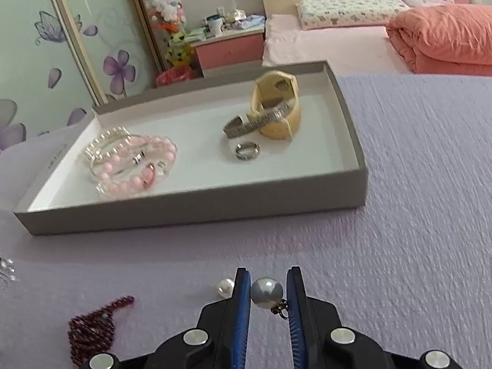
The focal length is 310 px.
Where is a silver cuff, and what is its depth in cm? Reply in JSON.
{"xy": [279, 115], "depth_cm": 26.6}
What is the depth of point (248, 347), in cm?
15.6
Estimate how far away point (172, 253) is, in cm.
21.3
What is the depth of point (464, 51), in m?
0.807
